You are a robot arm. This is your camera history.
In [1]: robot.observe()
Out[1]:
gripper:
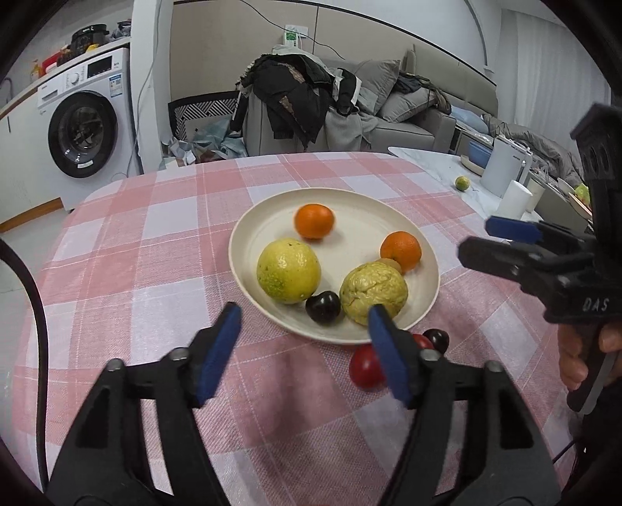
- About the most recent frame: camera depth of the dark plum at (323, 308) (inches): 6.5
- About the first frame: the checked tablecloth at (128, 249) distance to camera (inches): 8.4
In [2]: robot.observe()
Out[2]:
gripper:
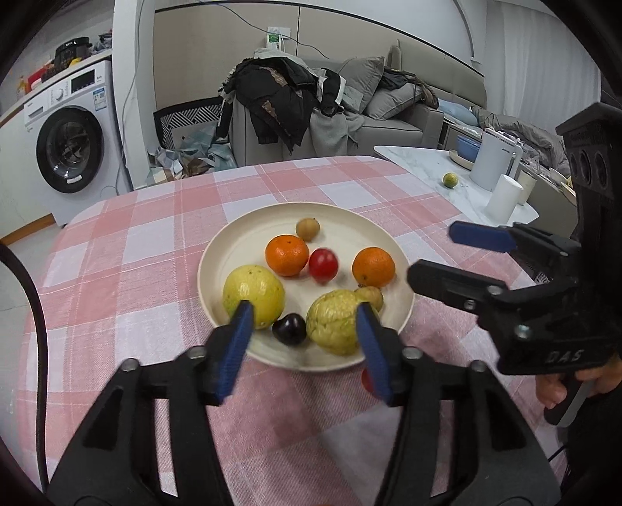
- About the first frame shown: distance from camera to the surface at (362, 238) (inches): 10.1
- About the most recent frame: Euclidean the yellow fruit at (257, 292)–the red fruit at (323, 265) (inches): 2.6
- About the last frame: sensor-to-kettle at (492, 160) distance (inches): 25.1
